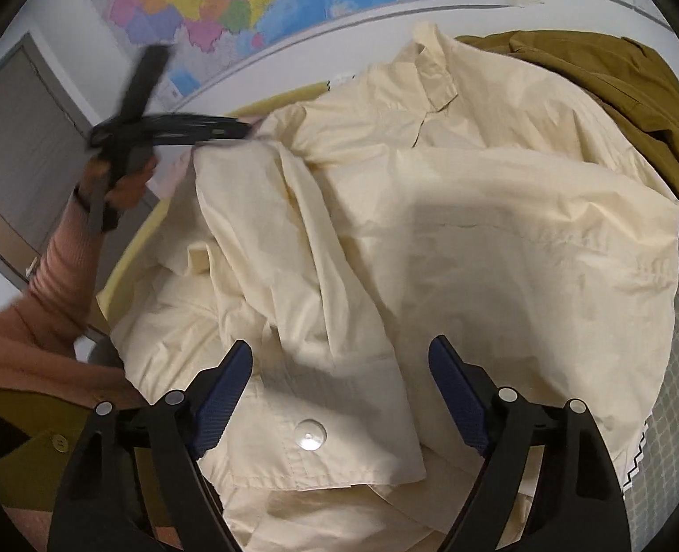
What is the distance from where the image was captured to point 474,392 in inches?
2.72

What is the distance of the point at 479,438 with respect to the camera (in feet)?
0.20

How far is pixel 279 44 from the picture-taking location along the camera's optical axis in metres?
0.33

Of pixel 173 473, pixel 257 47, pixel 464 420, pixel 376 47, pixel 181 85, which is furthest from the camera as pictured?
pixel 181 85

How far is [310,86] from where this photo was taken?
403 millimetres

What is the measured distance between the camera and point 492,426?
2.27 inches

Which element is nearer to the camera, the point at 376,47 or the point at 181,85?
the point at 376,47

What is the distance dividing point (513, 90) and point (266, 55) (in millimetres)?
430

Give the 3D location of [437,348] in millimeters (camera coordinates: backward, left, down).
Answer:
(-98, -38, 28)

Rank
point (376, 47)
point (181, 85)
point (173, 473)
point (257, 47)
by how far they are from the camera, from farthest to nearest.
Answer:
1. point (181, 85)
2. point (257, 47)
3. point (376, 47)
4. point (173, 473)

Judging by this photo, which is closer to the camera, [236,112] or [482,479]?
[482,479]

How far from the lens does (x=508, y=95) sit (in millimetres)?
157

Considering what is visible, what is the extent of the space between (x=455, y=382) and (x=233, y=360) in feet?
0.26

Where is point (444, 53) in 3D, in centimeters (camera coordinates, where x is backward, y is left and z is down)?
(-17.7, -9.9, -20.9)

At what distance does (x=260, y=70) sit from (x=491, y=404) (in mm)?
584

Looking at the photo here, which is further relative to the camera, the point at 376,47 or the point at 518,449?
the point at 376,47

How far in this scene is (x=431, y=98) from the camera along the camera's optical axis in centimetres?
22.7

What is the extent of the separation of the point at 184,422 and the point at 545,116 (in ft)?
0.91

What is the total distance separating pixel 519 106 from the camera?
0.504ft

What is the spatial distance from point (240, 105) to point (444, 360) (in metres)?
0.65

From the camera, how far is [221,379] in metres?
0.08

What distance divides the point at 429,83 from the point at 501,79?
0.259 ft

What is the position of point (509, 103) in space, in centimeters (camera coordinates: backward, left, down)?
(-16.0, -14.3, -14.4)
